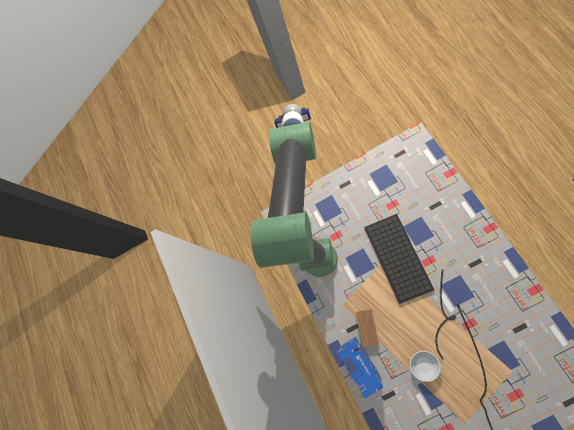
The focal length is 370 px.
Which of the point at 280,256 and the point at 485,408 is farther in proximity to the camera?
the point at 485,408

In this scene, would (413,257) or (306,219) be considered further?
(413,257)

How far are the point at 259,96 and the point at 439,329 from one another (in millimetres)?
1853

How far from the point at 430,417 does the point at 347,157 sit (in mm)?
1468

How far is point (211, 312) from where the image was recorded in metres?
1.317

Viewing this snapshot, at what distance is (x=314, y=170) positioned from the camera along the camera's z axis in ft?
7.547

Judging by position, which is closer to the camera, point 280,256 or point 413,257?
point 280,256

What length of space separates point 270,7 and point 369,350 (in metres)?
1.540

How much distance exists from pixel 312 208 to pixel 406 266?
41.3cm

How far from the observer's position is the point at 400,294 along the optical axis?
1316 millimetres

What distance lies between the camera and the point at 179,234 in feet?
7.821

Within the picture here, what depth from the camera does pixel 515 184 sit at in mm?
2038

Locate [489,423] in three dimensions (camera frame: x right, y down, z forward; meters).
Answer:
(0.637, 0.656, 1.179)

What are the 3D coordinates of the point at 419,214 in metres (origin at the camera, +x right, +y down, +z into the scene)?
(0.490, -0.002, 1.387)

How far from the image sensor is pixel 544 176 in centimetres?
201.7

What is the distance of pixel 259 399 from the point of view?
4.300 ft

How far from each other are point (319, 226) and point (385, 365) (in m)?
0.546

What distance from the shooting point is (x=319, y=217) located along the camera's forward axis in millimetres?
1463

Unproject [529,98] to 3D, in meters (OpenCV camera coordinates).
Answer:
(1.383, -0.662, 2.135)

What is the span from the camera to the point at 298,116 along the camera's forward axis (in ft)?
3.730

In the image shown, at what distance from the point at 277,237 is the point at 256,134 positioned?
1814 millimetres
